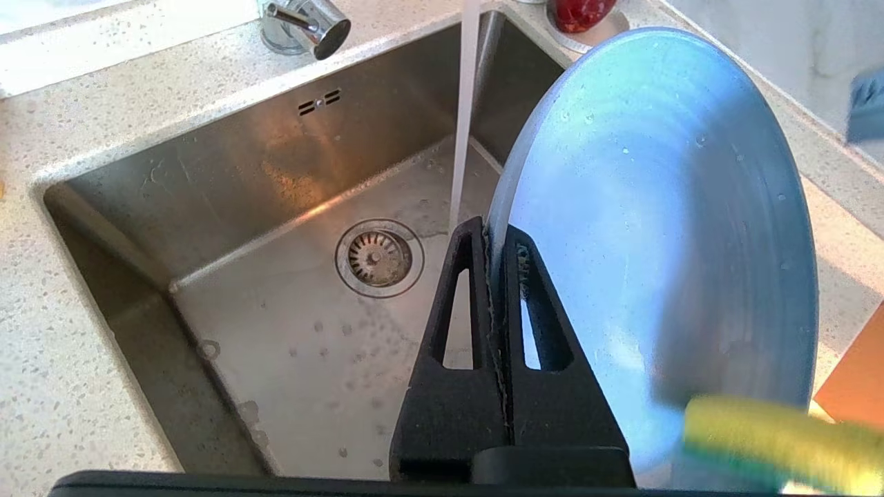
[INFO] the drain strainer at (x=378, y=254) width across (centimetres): 12.0
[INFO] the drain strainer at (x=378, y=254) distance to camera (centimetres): 62.3
